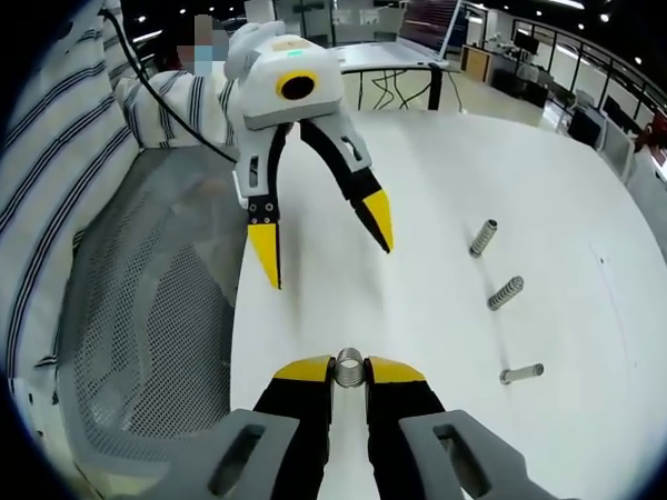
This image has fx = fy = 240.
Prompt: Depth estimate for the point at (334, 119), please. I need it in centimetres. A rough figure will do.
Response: 17cm from the camera.

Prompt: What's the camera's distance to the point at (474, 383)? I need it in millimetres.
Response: It's roughly 170mm from the lens.

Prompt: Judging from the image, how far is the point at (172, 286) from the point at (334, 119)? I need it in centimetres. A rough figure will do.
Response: ~24cm

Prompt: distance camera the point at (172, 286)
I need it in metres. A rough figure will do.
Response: It's roughly 0.22m from the lens.

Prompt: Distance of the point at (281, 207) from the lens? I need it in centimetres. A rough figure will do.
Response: About 33cm from the camera.

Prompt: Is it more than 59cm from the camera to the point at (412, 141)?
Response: No

